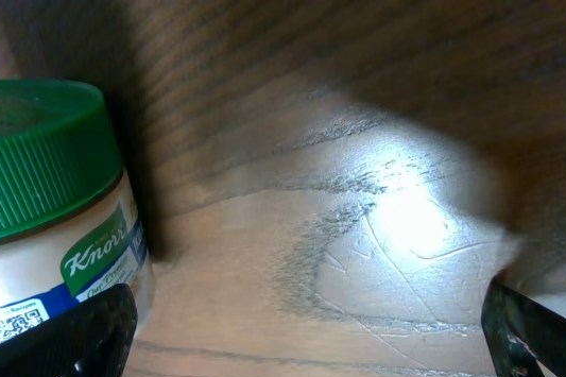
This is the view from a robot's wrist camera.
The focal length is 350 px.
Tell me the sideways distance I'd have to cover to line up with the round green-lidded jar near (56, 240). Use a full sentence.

I need to move sideways to line up with the round green-lidded jar near (56, 240), and the move is 6.1 cm to the left.

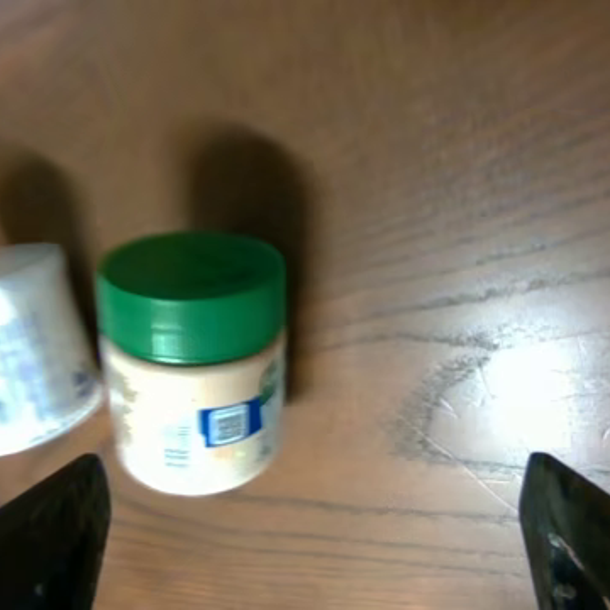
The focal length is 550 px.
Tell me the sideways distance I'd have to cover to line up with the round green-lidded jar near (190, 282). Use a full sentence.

I need to move sideways to line up with the round green-lidded jar near (190, 282), and the move is 3.9 cm to the left.

